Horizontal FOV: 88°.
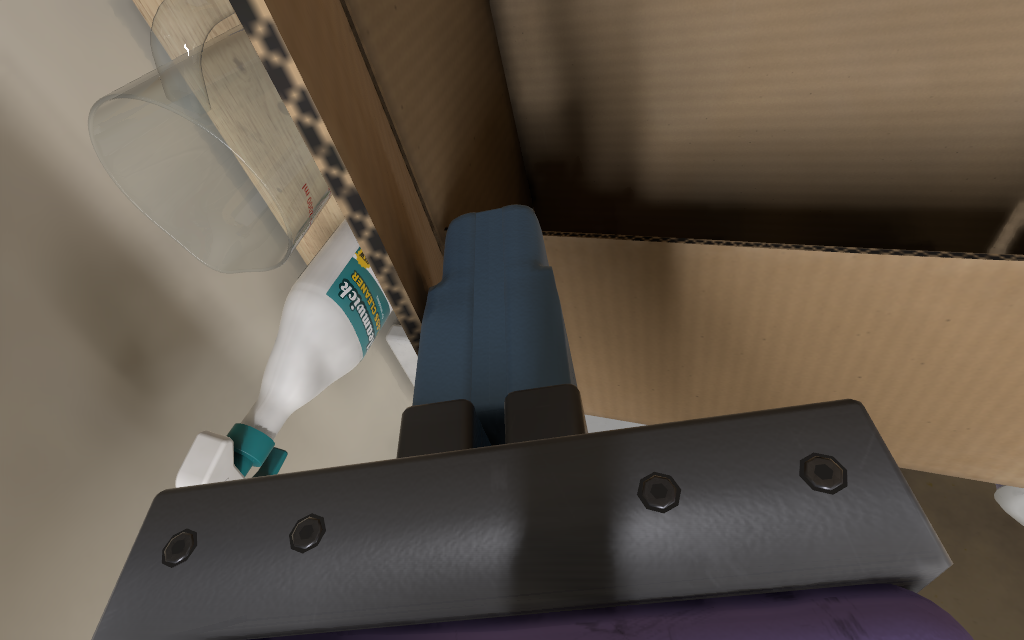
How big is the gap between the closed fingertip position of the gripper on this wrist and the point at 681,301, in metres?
0.156

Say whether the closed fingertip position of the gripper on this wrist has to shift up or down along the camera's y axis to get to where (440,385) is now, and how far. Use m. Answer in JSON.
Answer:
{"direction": "down", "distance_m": 0.023}

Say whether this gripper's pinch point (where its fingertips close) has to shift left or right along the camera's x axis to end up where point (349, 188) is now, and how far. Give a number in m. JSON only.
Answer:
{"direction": "left", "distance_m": 0.022}

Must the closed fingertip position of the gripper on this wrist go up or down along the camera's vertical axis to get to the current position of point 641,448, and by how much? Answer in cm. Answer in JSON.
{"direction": "down", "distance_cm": 2.8}

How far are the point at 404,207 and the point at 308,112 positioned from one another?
80mm

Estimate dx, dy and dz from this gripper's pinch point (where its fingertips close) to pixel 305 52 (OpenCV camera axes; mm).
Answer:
(-27, -24, -58)

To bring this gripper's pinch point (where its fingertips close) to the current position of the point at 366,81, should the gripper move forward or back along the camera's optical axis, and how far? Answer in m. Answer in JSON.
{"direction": "forward", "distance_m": 0.043}

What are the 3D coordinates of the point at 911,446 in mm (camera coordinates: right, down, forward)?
(218, 69, 290)

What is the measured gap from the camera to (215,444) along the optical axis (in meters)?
0.357

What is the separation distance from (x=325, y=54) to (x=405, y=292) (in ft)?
0.146

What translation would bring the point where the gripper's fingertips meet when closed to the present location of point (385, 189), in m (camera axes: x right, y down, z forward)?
(-0.026, -0.016, -0.017)

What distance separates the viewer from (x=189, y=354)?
48.4 cm

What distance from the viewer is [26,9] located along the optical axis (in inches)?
13.77

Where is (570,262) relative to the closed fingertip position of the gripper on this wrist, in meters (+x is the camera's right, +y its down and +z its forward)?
(0.031, -0.017, 0.135)

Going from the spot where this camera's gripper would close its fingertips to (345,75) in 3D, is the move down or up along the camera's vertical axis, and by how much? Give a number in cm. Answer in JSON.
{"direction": "up", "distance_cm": 4.1}

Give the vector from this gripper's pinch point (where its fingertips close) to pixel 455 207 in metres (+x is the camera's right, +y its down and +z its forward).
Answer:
(-0.030, -0.051, 0.165)

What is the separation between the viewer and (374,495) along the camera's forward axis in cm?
6.8

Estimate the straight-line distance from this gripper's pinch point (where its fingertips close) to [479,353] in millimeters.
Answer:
45

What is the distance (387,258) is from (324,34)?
5.1 centimetres

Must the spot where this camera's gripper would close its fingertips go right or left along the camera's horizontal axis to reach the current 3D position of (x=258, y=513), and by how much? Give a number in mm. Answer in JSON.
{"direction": "left", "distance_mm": 32}
